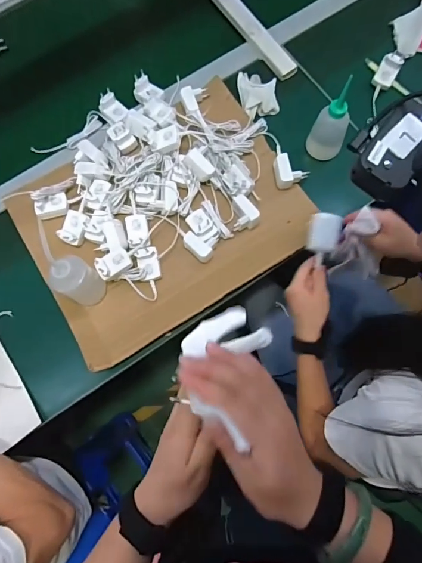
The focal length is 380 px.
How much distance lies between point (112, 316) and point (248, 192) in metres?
0.343

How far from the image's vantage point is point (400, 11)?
828 millimetres

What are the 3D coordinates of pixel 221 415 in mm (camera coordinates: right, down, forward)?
(8, 101, 291)

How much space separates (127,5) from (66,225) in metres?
0.662

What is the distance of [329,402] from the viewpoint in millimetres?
593

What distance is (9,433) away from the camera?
64.4 centimetres

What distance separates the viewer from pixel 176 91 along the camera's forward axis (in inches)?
31.48

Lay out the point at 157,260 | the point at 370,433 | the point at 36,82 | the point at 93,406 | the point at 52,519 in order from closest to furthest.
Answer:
the point at 370,433, the point at 52,519, the point at 157,260, the point at 36,82, the point at 93,406

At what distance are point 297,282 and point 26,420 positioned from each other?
501 millimetres

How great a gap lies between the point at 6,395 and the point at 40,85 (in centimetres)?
68.3

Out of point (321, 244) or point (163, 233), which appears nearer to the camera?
point (321, 244)

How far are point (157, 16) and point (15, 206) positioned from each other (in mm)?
635

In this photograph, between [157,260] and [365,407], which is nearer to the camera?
[365,407]

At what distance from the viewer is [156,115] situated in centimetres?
75.7

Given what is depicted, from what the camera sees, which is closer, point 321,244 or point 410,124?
point 410,124

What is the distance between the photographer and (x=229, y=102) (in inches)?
31.26

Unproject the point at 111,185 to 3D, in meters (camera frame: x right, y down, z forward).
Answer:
(-0.191, -0.184, 0.736)

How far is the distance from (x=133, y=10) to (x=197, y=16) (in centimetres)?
16.6

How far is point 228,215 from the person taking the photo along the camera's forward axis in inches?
29.24

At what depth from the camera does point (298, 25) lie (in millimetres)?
824

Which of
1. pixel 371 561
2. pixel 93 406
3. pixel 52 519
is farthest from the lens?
pixel 93 406

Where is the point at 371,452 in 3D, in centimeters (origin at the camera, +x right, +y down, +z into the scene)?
(18.8, 20.0, 45.1)

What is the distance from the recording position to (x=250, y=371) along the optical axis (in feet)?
1.063
